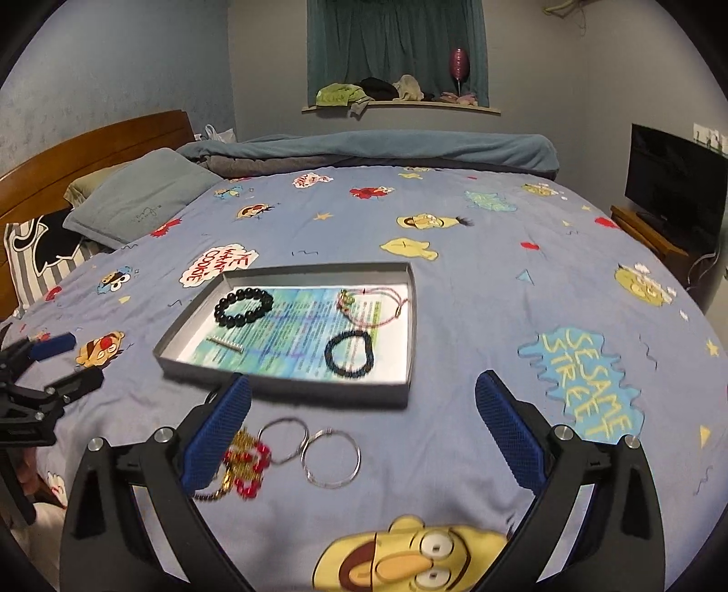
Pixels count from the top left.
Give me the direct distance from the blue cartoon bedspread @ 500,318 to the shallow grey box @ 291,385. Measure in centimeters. The distance is about 24.4 cm.
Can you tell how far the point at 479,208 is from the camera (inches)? Approximately 24.2 in.
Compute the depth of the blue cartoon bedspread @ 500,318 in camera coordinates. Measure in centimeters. Close to 30.4 cm.
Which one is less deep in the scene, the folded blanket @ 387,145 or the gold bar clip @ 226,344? Should be the gold bar clip.
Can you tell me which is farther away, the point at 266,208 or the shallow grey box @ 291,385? That's the point at 266,208.
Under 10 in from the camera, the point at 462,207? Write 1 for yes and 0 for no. 0
